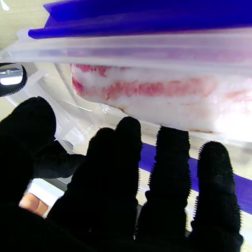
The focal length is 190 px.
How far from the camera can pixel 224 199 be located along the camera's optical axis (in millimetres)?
116

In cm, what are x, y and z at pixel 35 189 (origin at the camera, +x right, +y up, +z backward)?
(-28.5, -20.1, -56.4)

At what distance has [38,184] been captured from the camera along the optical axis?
0.565 m

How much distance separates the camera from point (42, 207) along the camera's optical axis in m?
0.556

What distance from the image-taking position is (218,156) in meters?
0.126

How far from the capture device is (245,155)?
0.612 feet

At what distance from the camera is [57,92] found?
246 mm

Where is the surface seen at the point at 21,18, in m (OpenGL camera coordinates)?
(-0.108, 0.113, -0.183)

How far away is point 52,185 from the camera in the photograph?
0.556m

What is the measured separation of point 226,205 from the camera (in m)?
0.114

